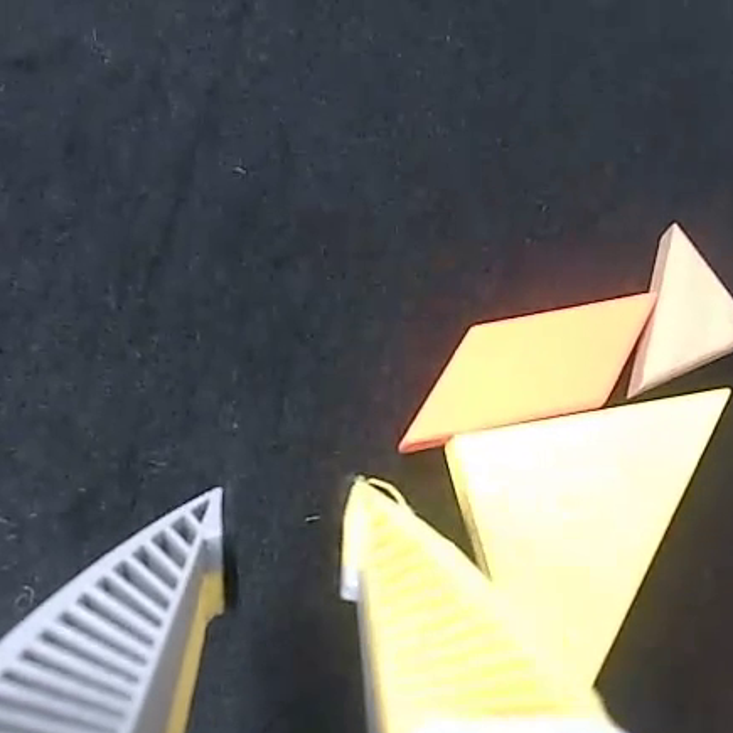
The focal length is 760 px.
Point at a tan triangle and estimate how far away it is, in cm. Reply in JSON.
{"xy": [690, 312], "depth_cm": 18.6}
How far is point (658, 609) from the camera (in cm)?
16.5
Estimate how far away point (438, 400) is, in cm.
17.9
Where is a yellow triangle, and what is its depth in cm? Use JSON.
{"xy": [578, 506], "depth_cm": 16.9}
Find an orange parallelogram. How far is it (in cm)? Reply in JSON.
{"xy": [529, 361], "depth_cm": 18.3}
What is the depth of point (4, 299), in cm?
18.6
